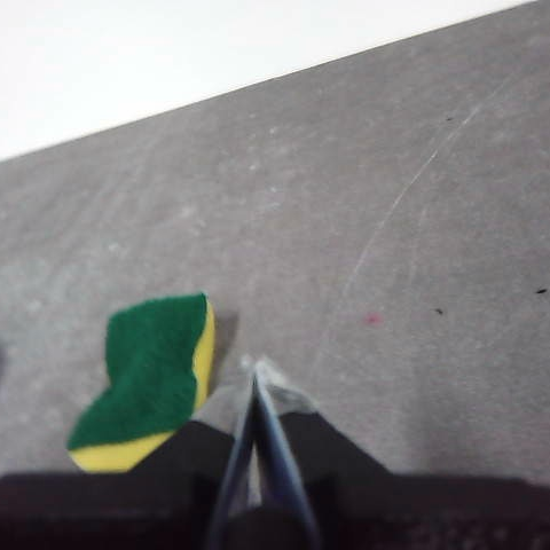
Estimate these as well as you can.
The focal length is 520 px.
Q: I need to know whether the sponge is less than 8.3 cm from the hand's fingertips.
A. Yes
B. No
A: B
